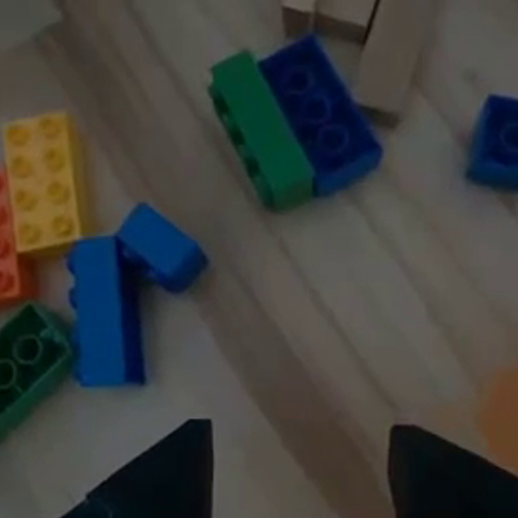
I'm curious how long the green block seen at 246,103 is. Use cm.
7

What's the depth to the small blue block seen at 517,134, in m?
0.26

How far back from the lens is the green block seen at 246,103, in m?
0.27

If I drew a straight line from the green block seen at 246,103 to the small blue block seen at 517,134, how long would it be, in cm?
12

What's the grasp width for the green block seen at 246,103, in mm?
24

